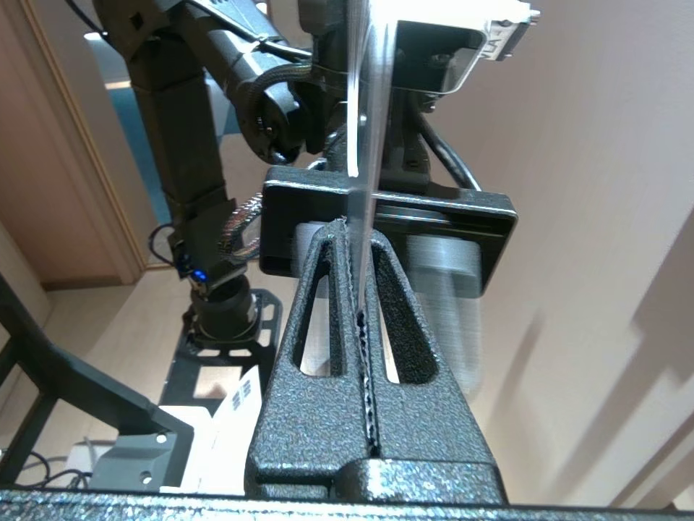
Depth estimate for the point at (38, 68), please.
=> 116.6 centimeters
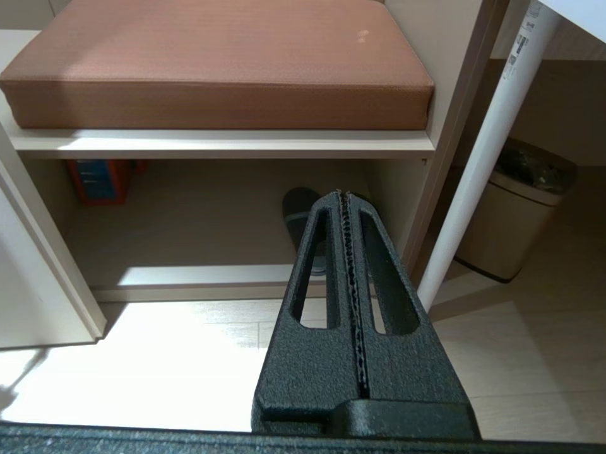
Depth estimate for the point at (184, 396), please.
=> 78.9 centimeters
